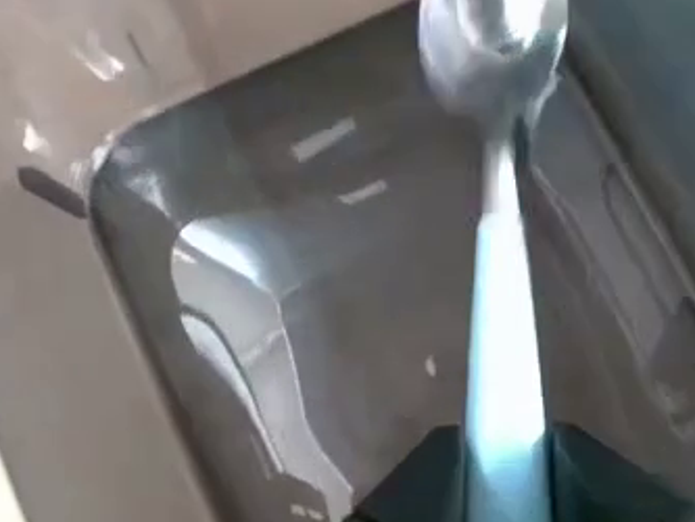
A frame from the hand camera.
- gripper approach distance the spoon at pixel (495, 3): 4 centimeters.
- shift to point the fingers at the spoon at pixel (495, 3): Left by 0 centimeters, up by 7 centimeters.
